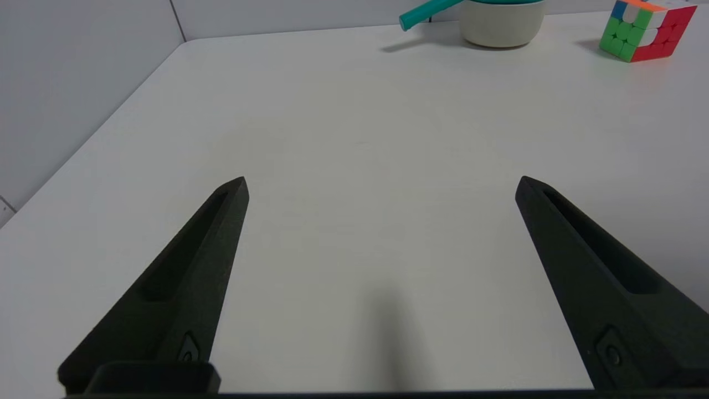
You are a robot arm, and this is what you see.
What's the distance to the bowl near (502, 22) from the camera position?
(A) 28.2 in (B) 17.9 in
B
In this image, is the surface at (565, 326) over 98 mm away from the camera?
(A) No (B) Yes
B
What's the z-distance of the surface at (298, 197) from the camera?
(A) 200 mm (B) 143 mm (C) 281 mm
C
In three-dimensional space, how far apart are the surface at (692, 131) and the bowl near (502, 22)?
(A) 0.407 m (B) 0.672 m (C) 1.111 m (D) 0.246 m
D
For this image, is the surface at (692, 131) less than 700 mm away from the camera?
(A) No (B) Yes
B
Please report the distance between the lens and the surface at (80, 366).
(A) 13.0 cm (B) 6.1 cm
B
